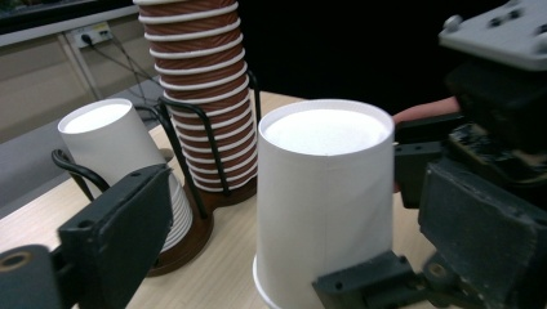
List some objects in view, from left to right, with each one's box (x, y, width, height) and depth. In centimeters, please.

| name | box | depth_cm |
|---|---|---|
| black wire cup holder | [52, 71, 209, 206] | 29.0 |
| white power outlet | [71, 22, 41, 26] | 134.2 |
| brown paper cup | [139, 3, 100, 32] | 22.5 |
| brown paper cup | [150, 36, 95, 34] | 24.3 |

